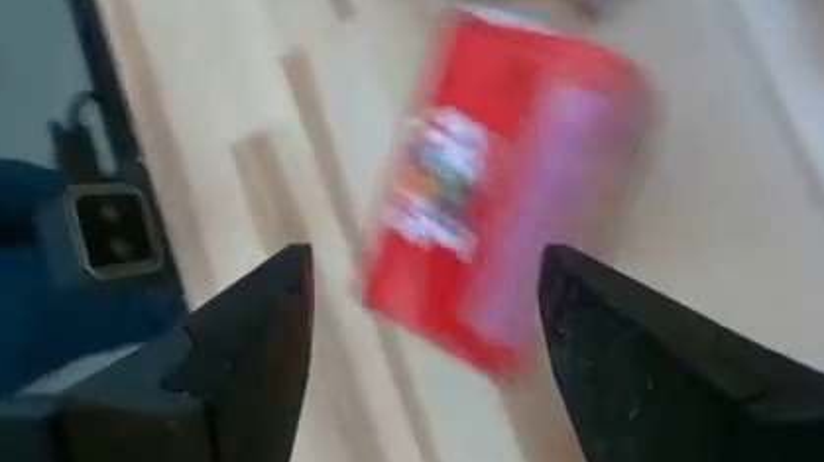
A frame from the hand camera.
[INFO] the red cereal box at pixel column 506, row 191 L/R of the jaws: Right.
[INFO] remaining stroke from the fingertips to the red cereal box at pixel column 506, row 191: 22 mm.
